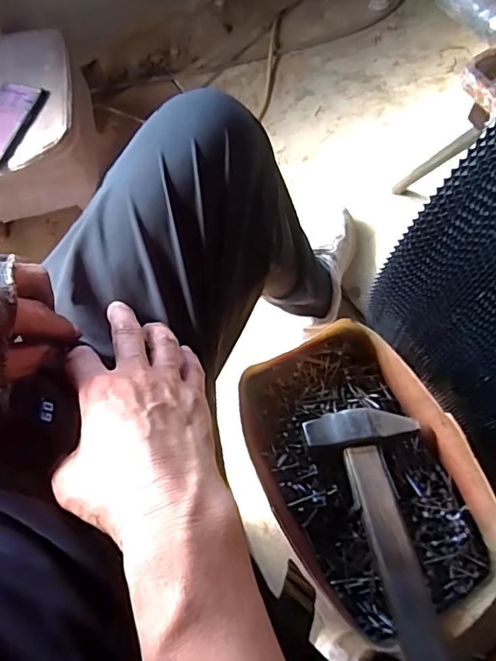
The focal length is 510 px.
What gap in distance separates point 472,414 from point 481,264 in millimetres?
117

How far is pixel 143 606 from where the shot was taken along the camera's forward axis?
0.828 feet

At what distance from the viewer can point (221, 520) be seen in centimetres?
27.2

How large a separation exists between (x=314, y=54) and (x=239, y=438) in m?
0.82

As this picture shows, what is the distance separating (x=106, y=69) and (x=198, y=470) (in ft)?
3.71

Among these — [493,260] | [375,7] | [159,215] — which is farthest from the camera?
[375,7]

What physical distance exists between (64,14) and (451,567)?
1.17 m

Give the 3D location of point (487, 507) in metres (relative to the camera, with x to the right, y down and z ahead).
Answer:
(0.164, 0.119, 0.363)

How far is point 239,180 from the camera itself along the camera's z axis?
1.411 feet

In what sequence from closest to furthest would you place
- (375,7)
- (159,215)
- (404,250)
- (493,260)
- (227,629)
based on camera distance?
(227,629) → (493,260) → (404,250) → (159,215) → (375,7)

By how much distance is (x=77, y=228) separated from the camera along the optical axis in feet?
1.41

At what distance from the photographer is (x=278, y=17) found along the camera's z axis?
1.09 metres

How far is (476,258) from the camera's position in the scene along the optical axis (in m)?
0.31

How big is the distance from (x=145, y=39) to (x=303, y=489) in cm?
108.8

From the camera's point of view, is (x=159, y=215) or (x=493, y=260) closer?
(x=493, y=260)

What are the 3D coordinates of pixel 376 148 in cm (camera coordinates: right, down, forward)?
(25.2, -35.7, 96.6)

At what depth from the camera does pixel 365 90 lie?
3.305 ft

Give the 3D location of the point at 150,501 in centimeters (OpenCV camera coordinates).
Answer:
(-4.9, 8.5, 27.0)

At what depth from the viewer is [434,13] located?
3.468 ft

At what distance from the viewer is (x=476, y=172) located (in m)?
0.29

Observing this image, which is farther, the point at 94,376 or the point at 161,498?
the point at 94,376

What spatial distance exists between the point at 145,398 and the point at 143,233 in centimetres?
16.6

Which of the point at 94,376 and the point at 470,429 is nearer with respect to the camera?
the point at 94,376
